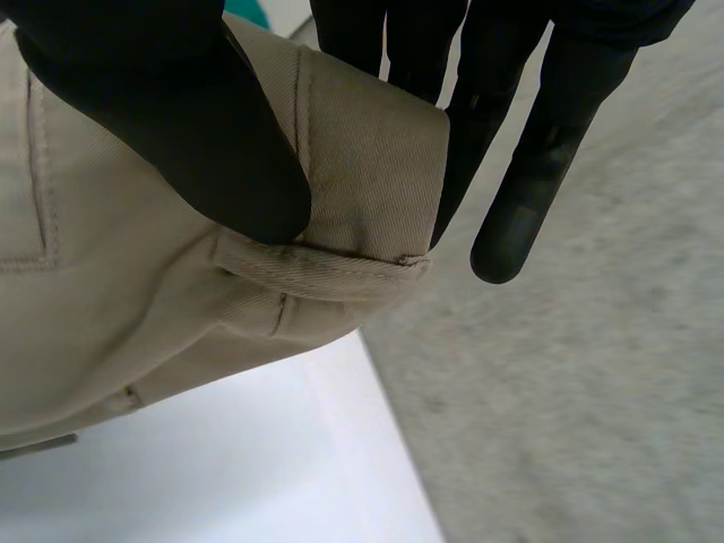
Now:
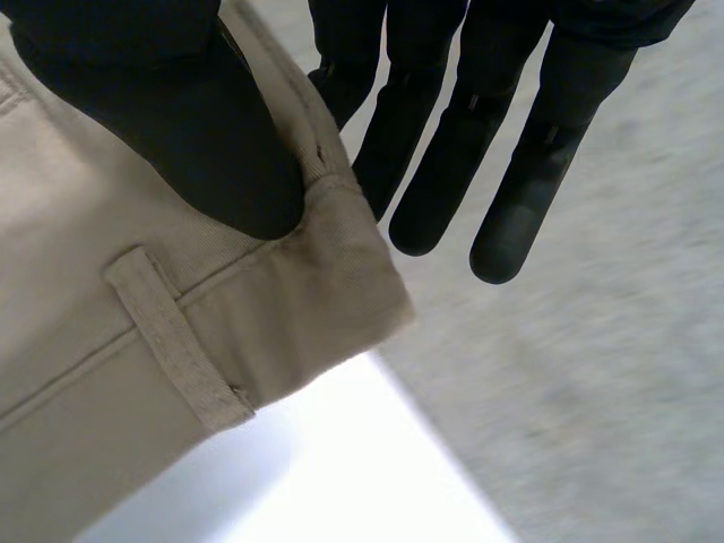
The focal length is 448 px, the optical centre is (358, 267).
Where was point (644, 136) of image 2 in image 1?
[669, 304]
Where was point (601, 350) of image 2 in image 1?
[596, 481]
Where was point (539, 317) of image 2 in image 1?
[546, 435]
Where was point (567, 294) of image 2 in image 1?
[575, 422]
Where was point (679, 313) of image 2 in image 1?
[674, 470]
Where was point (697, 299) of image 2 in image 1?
[693, 462]
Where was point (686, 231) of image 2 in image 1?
[692, 397]
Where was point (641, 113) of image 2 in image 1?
[670, 284]
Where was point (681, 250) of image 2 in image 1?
[685, 413]
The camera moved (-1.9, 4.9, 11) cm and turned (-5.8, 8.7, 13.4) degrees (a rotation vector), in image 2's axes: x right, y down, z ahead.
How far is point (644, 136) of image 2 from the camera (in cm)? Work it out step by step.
Match in image 1: (669, 304)
Lens distortion: small
Without the rotation = (669, 304) rotated by (5.8, -8.7, -13.4) degrees = (574, 198)
Disparity in x = 574 - 644 = -70 px
Pixels from centre = 574 - 358 = 216 px
Depth = (focal length * move right - pixels from centre * move ahead) / disparity = (448 * (-1.9) - 216 * 11) / (-70) = (-851.2 - 2376) / (-70) = -3227.2 / (-70) = 46.1 cm
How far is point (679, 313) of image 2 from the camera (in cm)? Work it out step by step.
Match in image 1: (674, 470)
Lens distortion: small
Without the rotation = (674, 470) rotated by (5.8, -8.7, -13.4) degrees = (602, 341)
Disparity in x = 602 - 679 = -77 px
Pixels from centre = 602 - 358 = 244 px
Depth = (focal length * move right - pixels from centre * move ahead) / disparity = (448 * (-1.9) - 244 * 11) / (-77) = (-851.2 - 2684) / (-77) = -3535.2 / (-77) = 45.9 cm
